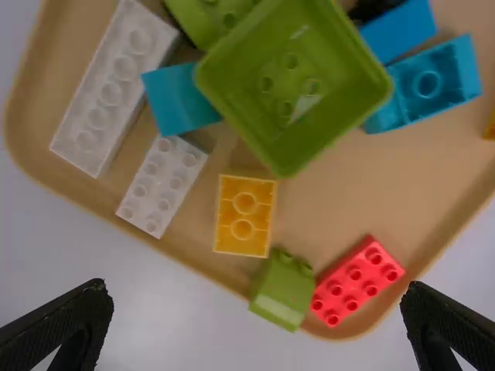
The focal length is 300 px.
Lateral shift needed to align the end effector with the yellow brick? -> 0.6 centimeters left
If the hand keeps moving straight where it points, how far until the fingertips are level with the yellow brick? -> 8.1 centimeters
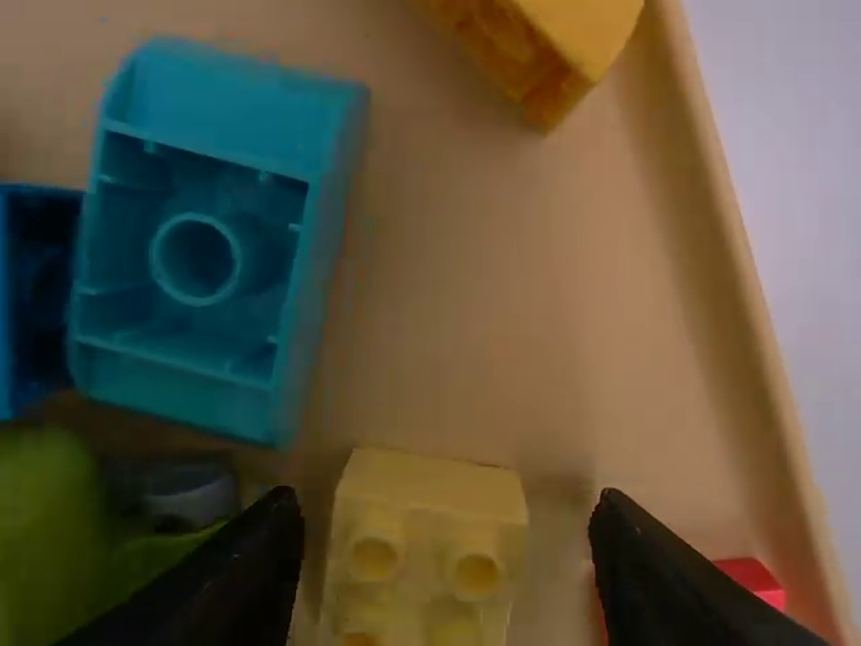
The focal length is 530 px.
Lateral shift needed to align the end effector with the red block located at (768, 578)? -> 6.2 centimeters right
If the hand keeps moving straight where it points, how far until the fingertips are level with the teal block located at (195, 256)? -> 0.6 centimeters
